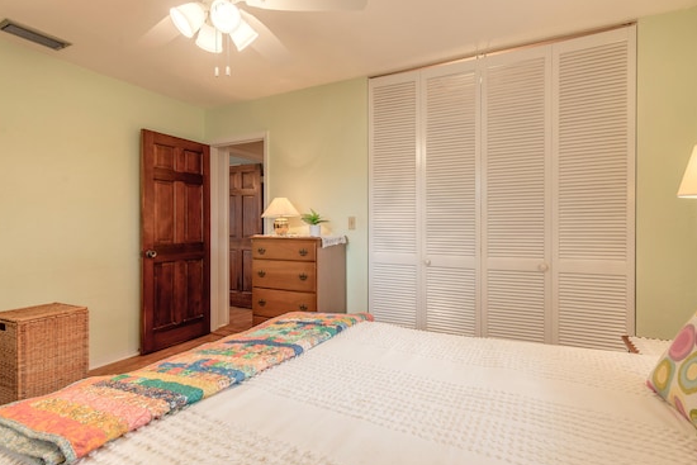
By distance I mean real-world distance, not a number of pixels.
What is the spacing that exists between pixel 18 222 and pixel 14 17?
133cm

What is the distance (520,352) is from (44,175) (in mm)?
3336

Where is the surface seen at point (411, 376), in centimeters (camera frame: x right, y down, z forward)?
(21, 49, 120)

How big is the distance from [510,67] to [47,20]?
3040 mm

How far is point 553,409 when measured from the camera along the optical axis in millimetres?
986

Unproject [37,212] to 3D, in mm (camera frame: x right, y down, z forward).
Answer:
(-2288, -152, 2610)

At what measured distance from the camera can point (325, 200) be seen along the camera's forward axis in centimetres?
326

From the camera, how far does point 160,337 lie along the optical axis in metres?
3.31

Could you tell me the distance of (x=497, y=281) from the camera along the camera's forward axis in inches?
102

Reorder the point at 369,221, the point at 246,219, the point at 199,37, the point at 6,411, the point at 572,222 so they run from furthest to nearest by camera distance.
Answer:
the point at 246,219, the point at 369,221, the point at 572,222, the point at 199,37, the point at 6,411

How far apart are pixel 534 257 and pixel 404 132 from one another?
4.52ft

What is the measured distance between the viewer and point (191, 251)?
3.62 m

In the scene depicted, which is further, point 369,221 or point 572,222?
point 369,221

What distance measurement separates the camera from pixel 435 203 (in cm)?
279

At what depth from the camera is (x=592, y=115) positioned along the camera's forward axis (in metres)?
2.29

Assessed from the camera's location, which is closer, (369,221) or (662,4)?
(662,4)

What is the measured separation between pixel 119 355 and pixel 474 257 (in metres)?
3.15

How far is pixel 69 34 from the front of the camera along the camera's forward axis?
232 cm

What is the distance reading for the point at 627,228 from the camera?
87.5 inches

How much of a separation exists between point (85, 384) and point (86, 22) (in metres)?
2.22

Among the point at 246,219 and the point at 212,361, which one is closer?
the point at 212,361

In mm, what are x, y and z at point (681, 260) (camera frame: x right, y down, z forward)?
(2011, 167, 2115)

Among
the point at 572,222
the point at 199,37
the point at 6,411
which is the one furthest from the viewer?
the point at 572,222
